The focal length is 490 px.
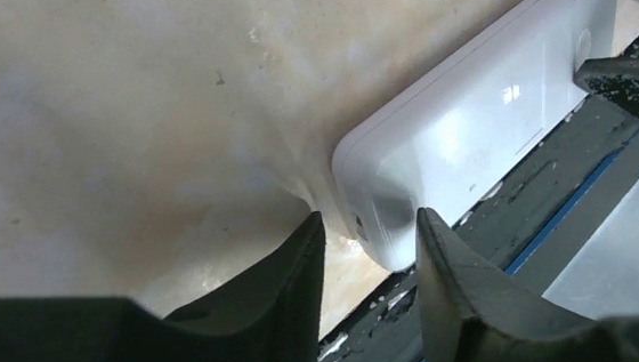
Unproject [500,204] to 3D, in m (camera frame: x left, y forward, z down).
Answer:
(-0.084, 0.221, 0.011)

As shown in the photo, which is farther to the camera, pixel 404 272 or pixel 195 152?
pixel 404 272

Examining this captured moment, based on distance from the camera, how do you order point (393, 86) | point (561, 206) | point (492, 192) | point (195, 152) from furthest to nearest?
point (561, 206) → point (492, 192) → point (393, 86) → point (195, 152)

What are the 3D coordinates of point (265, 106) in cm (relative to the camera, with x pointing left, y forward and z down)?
(1.3, 12.4, -1.9)

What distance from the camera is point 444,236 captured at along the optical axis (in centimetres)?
11.8

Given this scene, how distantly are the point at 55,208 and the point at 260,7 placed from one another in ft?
0.198

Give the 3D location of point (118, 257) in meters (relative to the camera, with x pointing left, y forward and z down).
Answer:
(0.046, 0.119, 0.017)

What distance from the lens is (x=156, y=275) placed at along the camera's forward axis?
0.128m

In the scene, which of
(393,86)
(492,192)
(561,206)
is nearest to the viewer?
(393,86)

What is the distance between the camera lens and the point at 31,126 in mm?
96

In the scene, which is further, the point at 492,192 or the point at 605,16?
the point at 492,192

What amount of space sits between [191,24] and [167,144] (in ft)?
0.089

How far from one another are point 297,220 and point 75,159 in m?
0.064

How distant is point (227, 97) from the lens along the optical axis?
11.7 cm

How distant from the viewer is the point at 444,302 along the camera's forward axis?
8.2 cm

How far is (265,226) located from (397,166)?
0.134 feet

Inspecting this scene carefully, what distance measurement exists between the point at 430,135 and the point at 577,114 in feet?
0.438

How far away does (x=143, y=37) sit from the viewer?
100 millimetres

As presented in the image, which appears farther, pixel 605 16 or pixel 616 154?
pixel 616 154

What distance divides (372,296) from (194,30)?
0.125 meters

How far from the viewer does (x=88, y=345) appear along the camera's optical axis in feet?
0.112

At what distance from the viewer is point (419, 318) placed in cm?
9.1

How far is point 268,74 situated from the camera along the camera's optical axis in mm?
120
